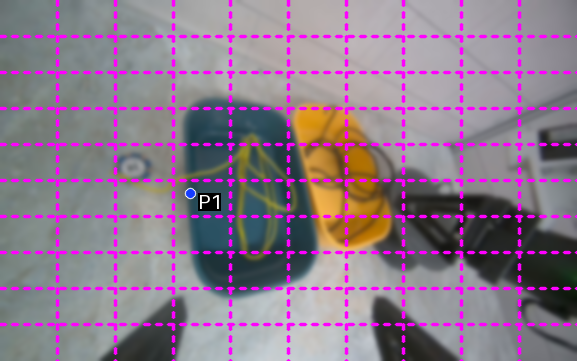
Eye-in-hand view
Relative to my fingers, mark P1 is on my left.
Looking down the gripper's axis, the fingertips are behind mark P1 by 0.14 meters.
